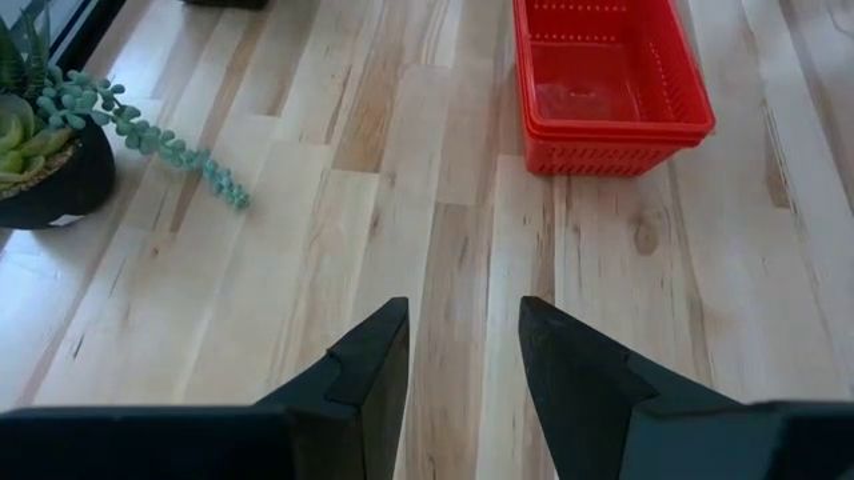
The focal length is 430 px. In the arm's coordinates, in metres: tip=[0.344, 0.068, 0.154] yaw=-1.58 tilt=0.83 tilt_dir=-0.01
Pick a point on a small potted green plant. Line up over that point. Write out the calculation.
Small potted green plant: pixel (60, 106)
Spot straight below the gripper: (448, 404)
Error right in the image ≈ -0.245 m
Error up in the image ≈ 0.169 m
Image right, in the arm's axes = (cos(yaw), sin(yaw)) = (cos(-1.58), sin(-1.58)) = (-0.009, -1.000)
Image up, in the arm's axes = (-sin(yaw), cos(yaw)) = (1.000, -0.009)
Move = error right × image right + error up × image up = -0.245 × (-0.009, -1.000) + 0.169 × (1.000, -0.009) = (0.171, 0.243) m
New position = tip + move = (0.344, 0.068) + (0.171, 0.243) = (0.515, 0.311) m
Length of the move = √(0.171² + 0.243²) = 0.297 m
Lined up before the move (within 0.02 m)? 0.297 ≥ 0.02, so no
